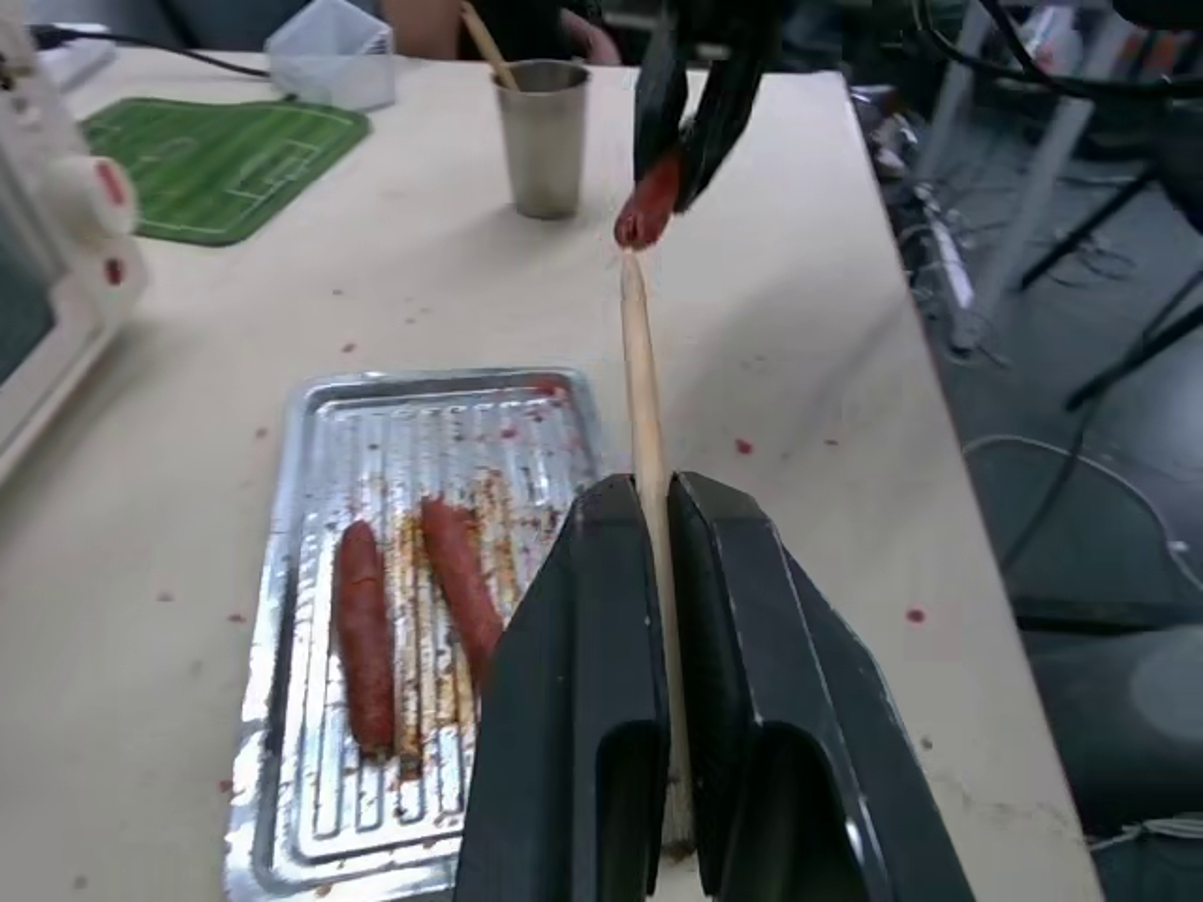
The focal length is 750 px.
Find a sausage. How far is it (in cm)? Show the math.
Location: (361, 611)
Endpoints: (339, 643), (392, 636)
Span in the image = √((392 − 339)² + (643 − 636)²) = 53 px
Actual span ≈ 1.7 cm
Distance = focal length × actual span ÷ span in the image = 750 × 1.7 ÷ 53 = 24.1 cm
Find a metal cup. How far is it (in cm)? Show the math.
Location: (540, 113)
Endpoints: (541, 61), (541, 218)
Span in the image = 218 − 61 = 157 px
Actual span ≈ 10.0 cm
Distance = focal length × actual span ÷ span in the image = 750 × 10.0 ÷ 157 = 47.8 cm
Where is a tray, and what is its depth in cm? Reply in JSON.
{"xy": [331, 825], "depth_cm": 22.0}
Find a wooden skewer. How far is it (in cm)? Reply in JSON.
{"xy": [491, 55], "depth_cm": 46.7}
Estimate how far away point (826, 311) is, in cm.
43.7
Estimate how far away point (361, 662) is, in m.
0.244
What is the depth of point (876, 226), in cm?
51.3
